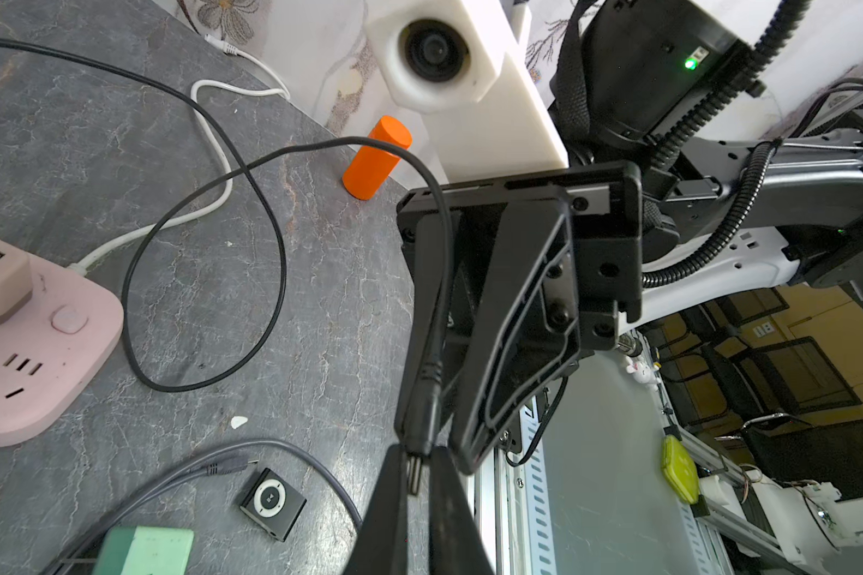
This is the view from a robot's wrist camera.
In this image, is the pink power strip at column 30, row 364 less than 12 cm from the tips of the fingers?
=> No.
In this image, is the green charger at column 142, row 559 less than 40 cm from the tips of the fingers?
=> Yes.
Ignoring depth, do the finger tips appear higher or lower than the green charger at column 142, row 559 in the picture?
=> Higher.
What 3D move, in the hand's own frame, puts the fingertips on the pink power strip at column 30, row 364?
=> Left 23.0 cm, down 6.4 cm, forward 10.5 cm.
